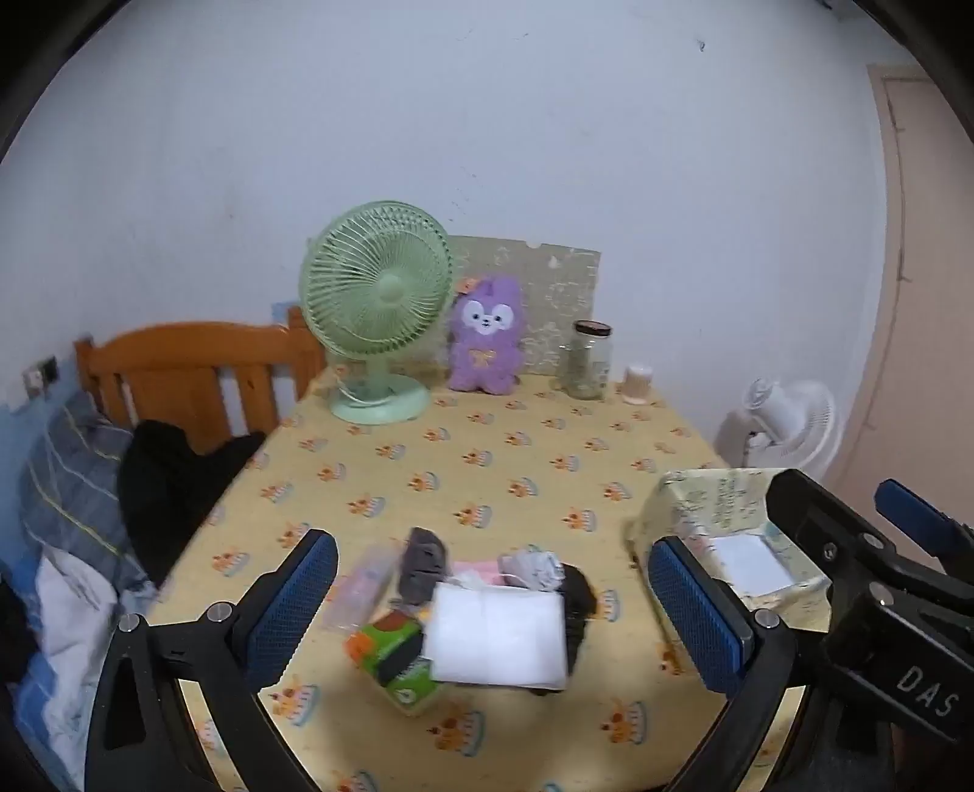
- If the white fan at [796, 419] slid steadily leftward across the picture while the white soft pouch at [492, 633] stayed put, would their side-to-side gap shrink at first?
- yes
- Would the white fan at [796, 419] get closer to the centre if the camera's view shifted right?
- yes
- Measuring distance in pixels from the image's bottom edge, which of the white soft pouch at [492, 633] or the white fan at [796, 419] is closer?
- the white soft pouch
